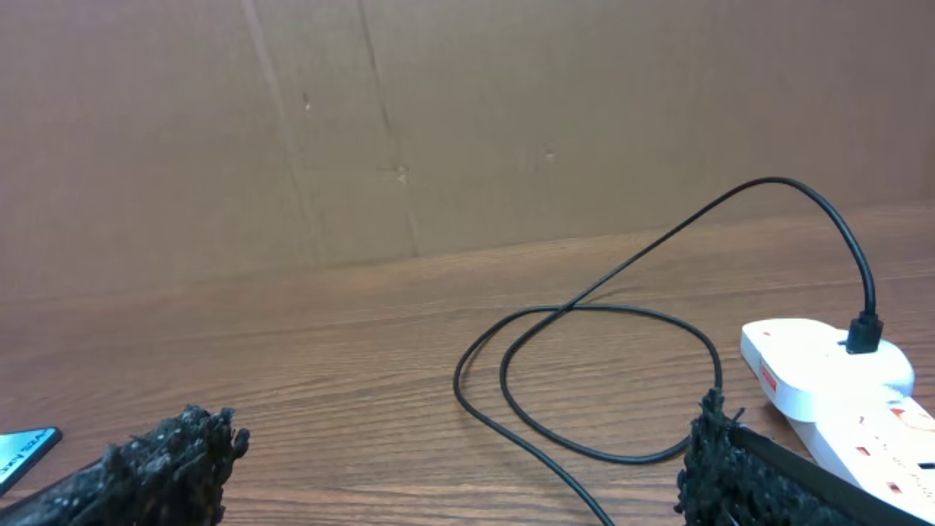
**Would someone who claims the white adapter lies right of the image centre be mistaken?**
no

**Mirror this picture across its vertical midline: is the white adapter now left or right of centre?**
left

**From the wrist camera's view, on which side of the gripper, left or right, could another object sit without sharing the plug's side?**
left

